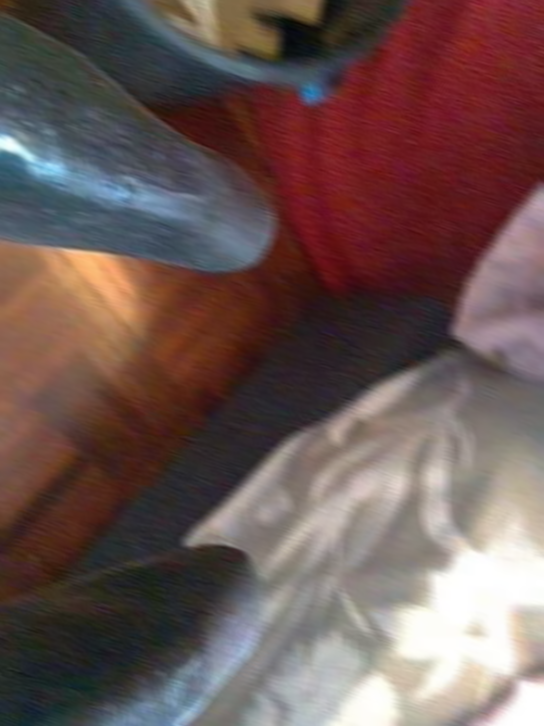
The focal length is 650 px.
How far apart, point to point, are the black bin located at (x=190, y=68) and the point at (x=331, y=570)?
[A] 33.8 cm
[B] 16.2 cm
[A] 33.8 cm
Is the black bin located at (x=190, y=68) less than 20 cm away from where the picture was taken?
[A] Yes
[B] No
[B] No
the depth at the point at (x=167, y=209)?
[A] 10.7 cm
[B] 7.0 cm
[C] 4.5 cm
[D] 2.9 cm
[B] 7.0 cm
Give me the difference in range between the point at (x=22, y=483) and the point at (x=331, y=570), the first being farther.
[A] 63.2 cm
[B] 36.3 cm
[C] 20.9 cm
[C] 20.9 cm
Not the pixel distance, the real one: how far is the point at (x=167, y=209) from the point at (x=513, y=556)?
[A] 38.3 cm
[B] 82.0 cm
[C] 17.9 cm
[A] 38.3 cm
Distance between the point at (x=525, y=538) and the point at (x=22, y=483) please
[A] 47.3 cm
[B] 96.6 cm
[A] 47.3 cm
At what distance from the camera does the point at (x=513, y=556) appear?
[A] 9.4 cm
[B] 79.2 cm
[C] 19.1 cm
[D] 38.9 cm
[D] 38.9 cm
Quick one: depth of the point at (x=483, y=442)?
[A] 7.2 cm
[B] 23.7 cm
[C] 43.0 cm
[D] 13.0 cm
[C] 43.0 cm
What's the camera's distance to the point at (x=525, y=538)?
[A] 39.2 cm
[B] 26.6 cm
[A] 39.2 cm
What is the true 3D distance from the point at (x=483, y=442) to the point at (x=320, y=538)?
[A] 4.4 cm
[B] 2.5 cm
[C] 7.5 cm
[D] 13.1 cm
[D] 13.1 cm
